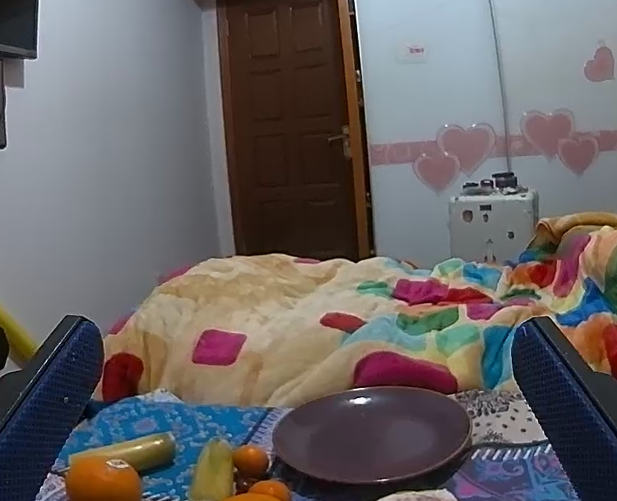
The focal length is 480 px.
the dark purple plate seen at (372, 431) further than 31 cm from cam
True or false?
true
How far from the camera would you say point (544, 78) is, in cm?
I'd say 200 cm.
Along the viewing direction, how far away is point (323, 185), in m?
2.95 m, roughly.
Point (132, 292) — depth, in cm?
It's roughly 215 cm from the lens.
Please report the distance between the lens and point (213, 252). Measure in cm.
Depth: 308 cm.
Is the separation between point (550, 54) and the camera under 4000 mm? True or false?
true
